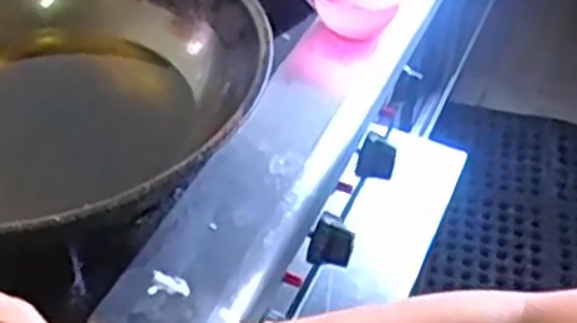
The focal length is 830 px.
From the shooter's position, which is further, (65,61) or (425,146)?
(425,146)

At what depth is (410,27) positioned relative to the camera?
1.021 meters

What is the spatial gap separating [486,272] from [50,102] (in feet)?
3.758

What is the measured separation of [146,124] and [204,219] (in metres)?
0.110

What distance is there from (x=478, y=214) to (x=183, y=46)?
1117 mm

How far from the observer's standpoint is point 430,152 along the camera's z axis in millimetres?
1223

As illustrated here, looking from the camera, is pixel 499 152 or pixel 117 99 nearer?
pixel 117 99

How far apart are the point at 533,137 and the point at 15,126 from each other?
54.63 inches

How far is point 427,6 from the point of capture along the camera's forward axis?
3.269ft

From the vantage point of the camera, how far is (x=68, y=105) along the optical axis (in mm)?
733

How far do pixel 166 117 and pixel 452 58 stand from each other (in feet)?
3.092

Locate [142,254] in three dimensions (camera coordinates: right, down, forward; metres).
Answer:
(-0.114, 0.072, 0.662)

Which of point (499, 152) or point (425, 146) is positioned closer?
point (425, 146)

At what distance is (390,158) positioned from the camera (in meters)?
0.932

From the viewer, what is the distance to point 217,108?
72.4cm

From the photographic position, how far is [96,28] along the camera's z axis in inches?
31.77

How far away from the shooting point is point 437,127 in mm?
1873

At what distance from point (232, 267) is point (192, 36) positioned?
239 mm

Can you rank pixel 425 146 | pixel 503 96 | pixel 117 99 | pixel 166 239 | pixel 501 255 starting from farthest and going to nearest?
pixel 503 96 > pixel 501 255 > pixel 425 146 > pixel 117 99 > pixel 166 239

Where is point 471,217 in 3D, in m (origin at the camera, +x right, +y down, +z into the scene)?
(0.387, 0.117, 1.740)

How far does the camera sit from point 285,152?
73.7 cm

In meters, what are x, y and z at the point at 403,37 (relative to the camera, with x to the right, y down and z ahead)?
(0.145, -0.156, 1.032)

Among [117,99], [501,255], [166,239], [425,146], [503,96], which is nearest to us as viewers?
[166,239]
